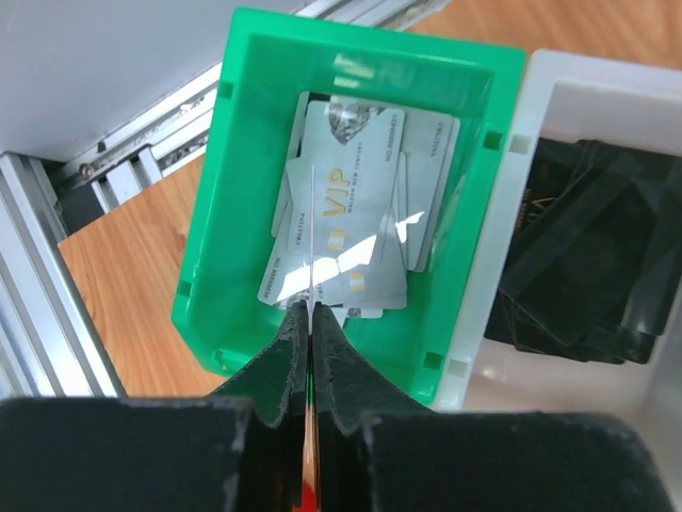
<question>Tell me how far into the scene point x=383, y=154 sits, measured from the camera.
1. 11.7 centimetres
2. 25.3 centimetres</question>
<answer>2</answer>
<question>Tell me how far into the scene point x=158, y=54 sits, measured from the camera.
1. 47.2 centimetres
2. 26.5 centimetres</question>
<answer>2</answer>
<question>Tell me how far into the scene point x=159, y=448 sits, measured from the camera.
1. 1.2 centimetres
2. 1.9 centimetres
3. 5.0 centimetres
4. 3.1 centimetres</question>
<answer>4</answer>
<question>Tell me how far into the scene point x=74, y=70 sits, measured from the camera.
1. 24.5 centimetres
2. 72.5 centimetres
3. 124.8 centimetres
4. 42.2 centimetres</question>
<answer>1</answer>
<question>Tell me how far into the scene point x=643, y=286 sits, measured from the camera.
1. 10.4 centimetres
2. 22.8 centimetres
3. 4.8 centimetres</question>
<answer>2</answer>
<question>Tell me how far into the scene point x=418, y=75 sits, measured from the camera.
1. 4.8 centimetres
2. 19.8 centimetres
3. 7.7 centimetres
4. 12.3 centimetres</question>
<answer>2</answer>
